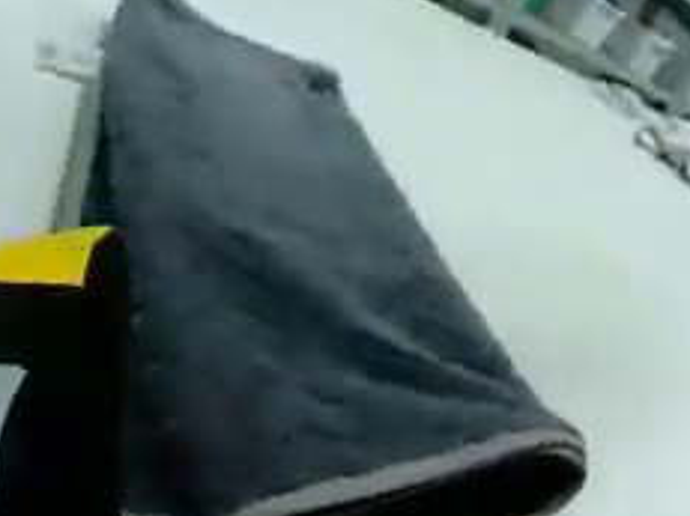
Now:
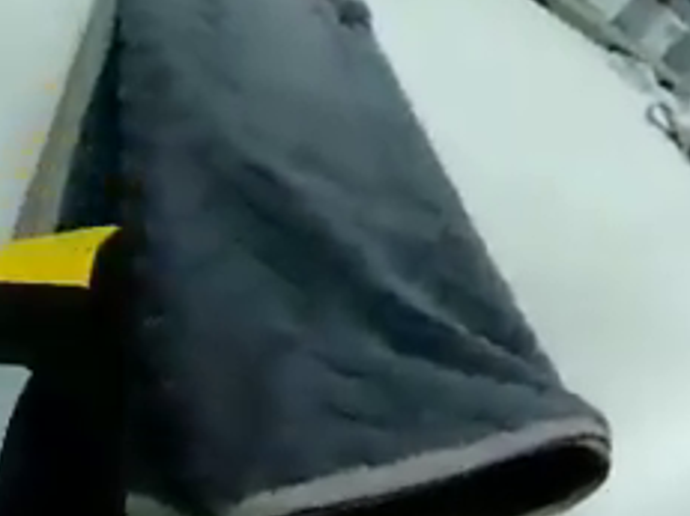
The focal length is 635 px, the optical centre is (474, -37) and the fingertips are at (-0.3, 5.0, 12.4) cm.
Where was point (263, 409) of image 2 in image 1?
[253, 435]
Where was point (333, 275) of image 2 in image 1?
[310, 321]
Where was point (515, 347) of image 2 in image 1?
[490, 371]
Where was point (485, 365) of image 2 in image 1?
[458, 387]
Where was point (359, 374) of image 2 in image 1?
[339, 400]
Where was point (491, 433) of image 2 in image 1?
[462, 445]
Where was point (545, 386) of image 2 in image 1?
[516, 403]
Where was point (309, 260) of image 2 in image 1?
[288, 309]
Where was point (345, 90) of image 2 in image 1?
[315, 153]
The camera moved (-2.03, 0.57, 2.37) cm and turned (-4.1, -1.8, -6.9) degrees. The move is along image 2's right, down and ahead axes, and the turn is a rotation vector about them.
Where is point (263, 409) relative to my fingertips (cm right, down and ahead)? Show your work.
Same point in image 1: (253, 435)
Lens distortion: too large to triangulate
Estimated depth: about 10.9 cm
Right of the camera: about -4.7 cm
Down from the camera: about 9.9 cm
Offset = (right, down, depth) - fingertips = (-4.7, 9.9, 10.9) - (-0.3, 5.0, 12.4) = (-4.4, 4.9, -1.5) cm
Between the fingers? no
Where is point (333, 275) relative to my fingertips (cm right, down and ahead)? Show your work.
Same point in image 1: (310, 321)
Lens distortion: too large to triangulate
Estimated depth: about 17.3 cm
Right of the camera: about -4.3 cm
Down from the camera: about 9.5 cm
Offset = (right, down, depth) - fingertips = (-4.3, 9.5, 17.3) - (-0.3, 5.0, 12.4) = (-4.0, 4.5, 4.9) cm
Between the fingers? no
